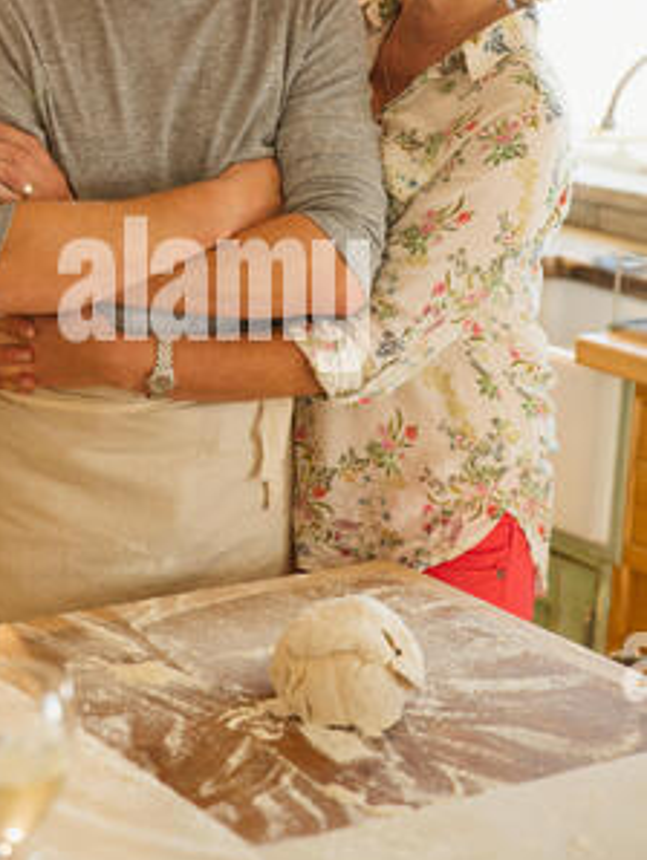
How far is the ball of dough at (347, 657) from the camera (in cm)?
145.9
